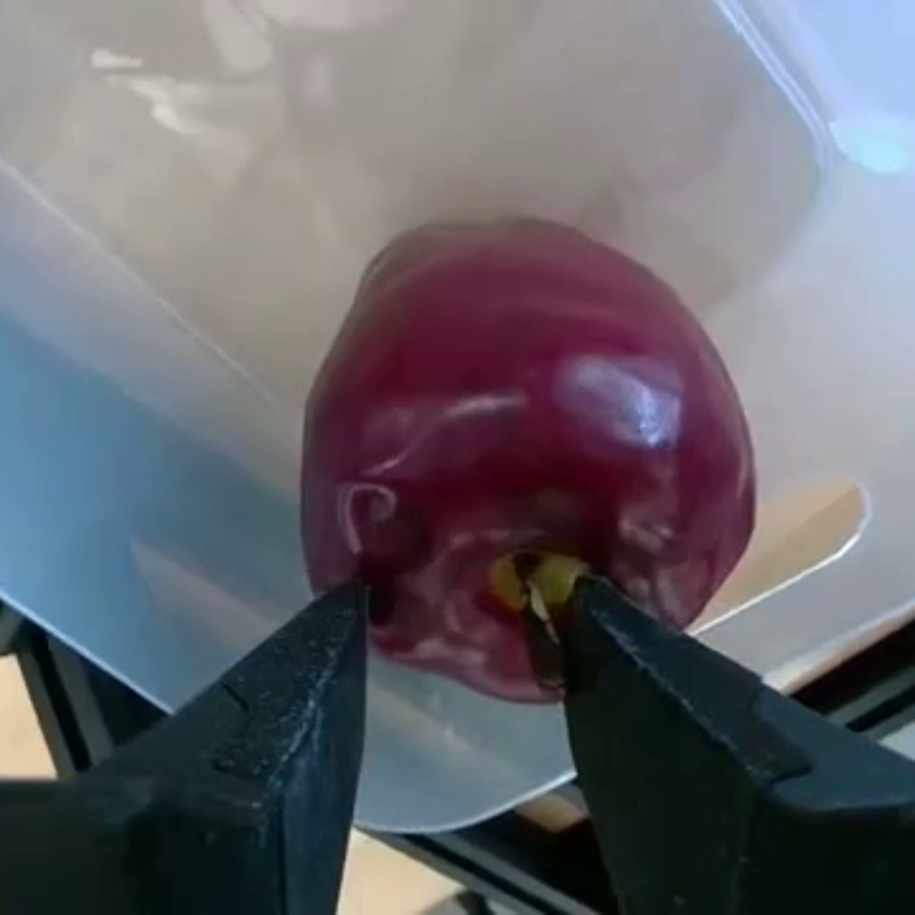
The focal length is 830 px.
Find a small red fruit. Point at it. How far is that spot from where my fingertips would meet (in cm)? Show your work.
Where the fingertips would meet: at (457, 609), depth ≈ 11.0 cm
Small red fruit: at (540, 446), depth ≈ 9.4 cm
Forward = object depth - fingertip depth = 9.4 - 11.0 = -1.6 cm
Right of the fingertips ≈ 0.8 cm
Down from the fingertips ≈ -2.1 cm
Total distance = √(forward² + right² + down²) = √((-1.6)² + 0.8² + (-2.1)²) = 2.8 cm
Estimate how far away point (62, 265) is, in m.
0.171
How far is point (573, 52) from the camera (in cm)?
14.7
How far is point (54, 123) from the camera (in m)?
0.157
